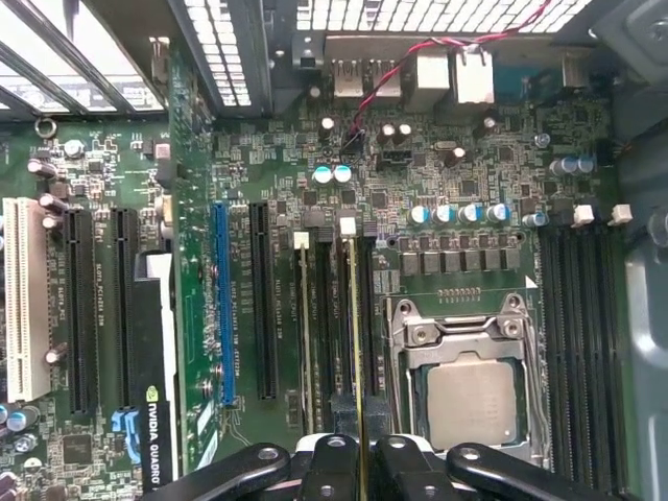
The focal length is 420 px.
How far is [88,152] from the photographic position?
19.1 cm

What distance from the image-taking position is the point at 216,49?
137 mm

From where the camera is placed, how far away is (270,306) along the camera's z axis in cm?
19.2

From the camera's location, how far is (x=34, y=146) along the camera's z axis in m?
0.188

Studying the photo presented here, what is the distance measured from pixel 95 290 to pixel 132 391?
0.160ft

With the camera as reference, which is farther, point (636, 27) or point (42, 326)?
point (42, 326)

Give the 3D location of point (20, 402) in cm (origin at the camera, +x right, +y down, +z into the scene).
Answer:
(-13.8, 6.4, 18.1)

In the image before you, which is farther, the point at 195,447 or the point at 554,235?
the point at 554,235

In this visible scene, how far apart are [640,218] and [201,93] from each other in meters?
0.217

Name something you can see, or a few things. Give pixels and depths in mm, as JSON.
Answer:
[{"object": "motherboard", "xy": [437, 167], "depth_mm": 207}, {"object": "CPU socket", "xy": [469, 386], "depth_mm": 197}]

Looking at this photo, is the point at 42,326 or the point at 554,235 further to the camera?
the point at 554,235

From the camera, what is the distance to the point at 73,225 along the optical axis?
0.596ft

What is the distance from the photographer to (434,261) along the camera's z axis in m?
0.199

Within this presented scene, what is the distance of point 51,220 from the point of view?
177 mm

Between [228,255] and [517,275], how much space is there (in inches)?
5.65

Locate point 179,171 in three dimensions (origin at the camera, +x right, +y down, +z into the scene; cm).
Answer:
(-4.7, -2.6, 12.7)

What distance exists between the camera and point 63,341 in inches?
7.24

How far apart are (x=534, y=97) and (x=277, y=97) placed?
13.2 cm
